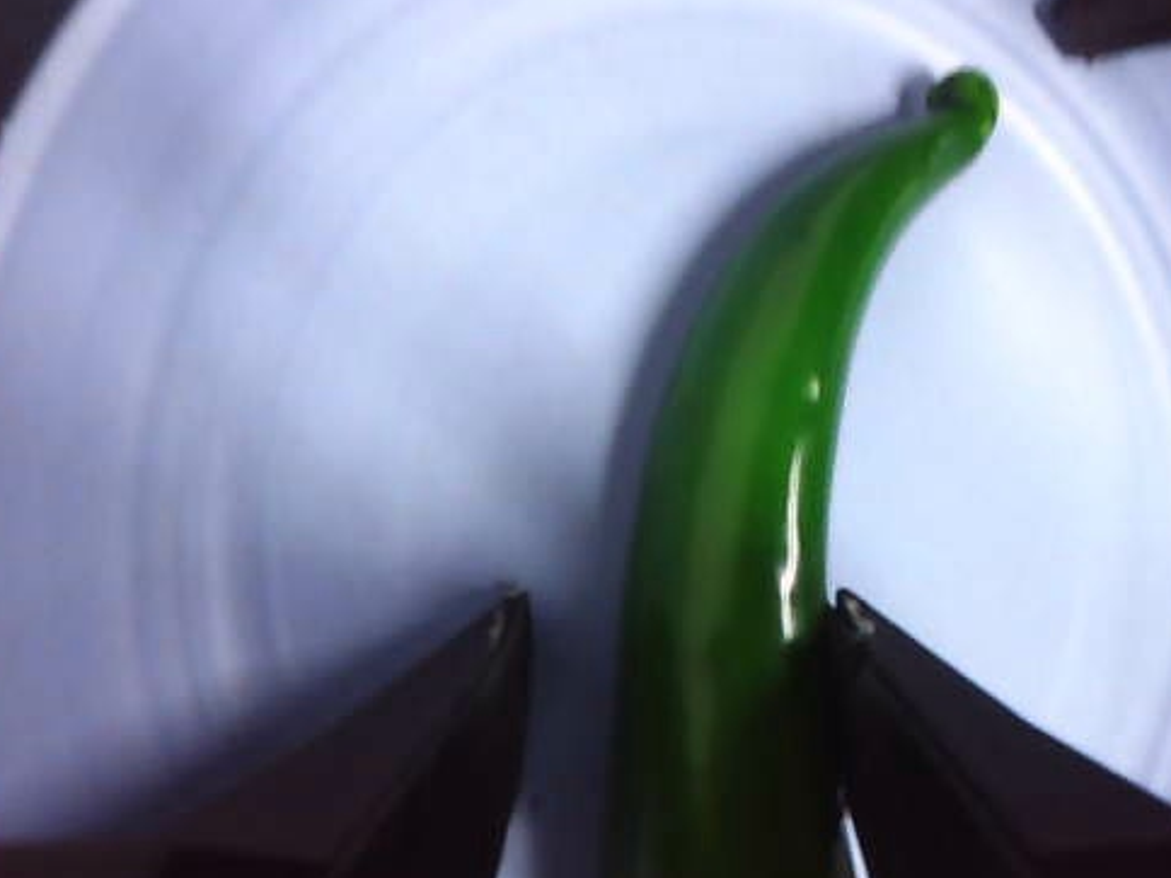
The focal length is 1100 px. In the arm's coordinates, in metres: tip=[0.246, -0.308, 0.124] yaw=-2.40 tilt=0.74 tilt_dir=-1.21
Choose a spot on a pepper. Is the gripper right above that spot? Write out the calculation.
Pepper: pixel (729, 864)
Spot straight below the gripper: (680, 629)
Error right in the image ≈ 0.002 m
Error up in the image ≈ -0.026 m
Image right, in the arm's axes = (cos(yaw), sin(yaw)) = (cos(-2.40), sin(-2.40)) = (-0.737, -0.675)
Image up, in the arm's axes = (-sin(yaw), cos(yaw)) = (0.675, -0.737)
Move = error right · image right + error up · image up = 0.002 · (-0.737, -0.675) + (-0.026) · (0.675, -0.737) = (-0.019, 0.018) m
Goal = tip + move = (0.246, -0.308) + (-0.019, 0.018) = (0.227, -0.290) m
Length of the move = √((-0.019)² + 0.018²) = 0.026 m
Lined up (within 0.02 m)? 0.026 ≥ 0.02, so no
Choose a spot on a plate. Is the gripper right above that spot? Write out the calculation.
Plate: pixel (368, 187)
Spot straight below the gripper: (680, 629)
Error right in the image ≈ -0.041 m
Error up in the image ≈ 0.050 m
Image right, in the arm's axes = (cos(yaw), sin(yaw)) = (cos(-2.40), sin(-2.40)) = (-0.737, -0.675)
Image up, in the arm's axes = (-sin(yaw), cos(yaw)) = (0.675, -0.737)
Move = error right · image right + error up · image up = -0.041 · (-0.737, -0.675) + 0.050 · (0.675, -0.737) = (0.064, -0.009) m
Goal = tip + move = (0.246, -0.308) + (0.064, -0.009) = (0.310, -0.317) m
Length of the move = √(0.064² + (-0.009)²) = 0.065 m
Lined up (within 0.02 m)? 0.065 ≥ 0.02, so no
